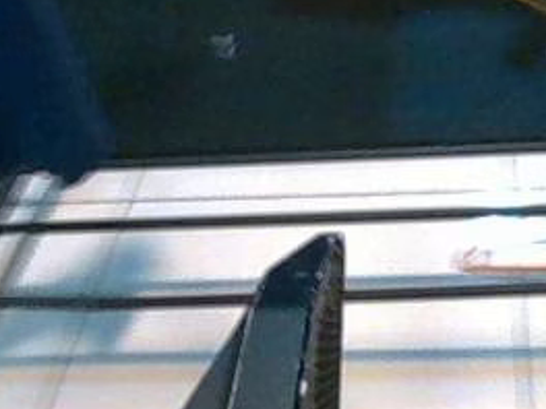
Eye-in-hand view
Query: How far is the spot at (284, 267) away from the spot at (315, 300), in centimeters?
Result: 0.9 cm
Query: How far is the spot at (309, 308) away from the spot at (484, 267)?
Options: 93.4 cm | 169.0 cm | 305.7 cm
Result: 93.4 cm
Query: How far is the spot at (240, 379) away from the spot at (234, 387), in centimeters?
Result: 0.1 cm
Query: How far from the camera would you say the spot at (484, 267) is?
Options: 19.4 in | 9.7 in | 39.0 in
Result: 39.0 in
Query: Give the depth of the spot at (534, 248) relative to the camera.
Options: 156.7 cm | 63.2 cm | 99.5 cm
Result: 99.5 cm
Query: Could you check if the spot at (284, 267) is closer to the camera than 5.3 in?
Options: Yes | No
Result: Yes
